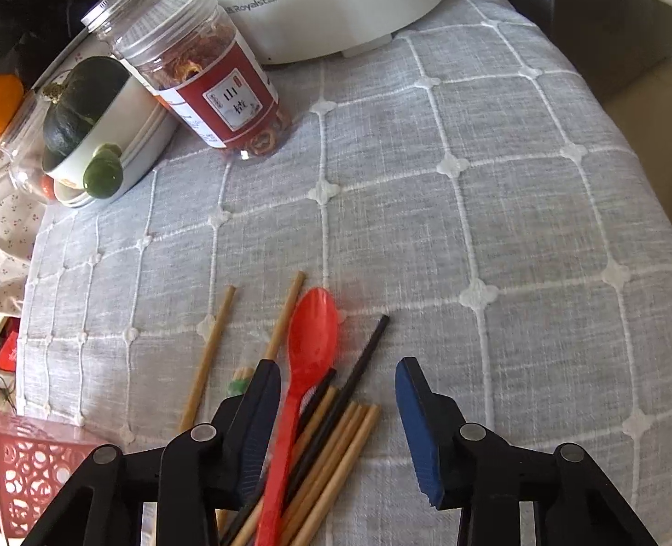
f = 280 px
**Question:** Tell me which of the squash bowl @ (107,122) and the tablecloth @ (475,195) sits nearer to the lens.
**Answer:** The nearer one is the tablecloth.

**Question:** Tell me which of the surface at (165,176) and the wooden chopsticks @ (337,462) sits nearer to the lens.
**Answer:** The nearer one is the wooden chopsticks @ (337,462).

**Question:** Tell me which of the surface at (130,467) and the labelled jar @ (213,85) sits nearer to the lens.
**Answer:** The nearer one is the surface at (130,467).

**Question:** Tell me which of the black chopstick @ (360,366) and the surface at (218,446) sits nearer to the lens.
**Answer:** The nearer one is the surface at (218,446).

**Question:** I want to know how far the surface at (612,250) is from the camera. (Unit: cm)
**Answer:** Its depth is about 12.4 cm.

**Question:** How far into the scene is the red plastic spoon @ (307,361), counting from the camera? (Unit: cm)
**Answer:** It's 15.3 cm away.

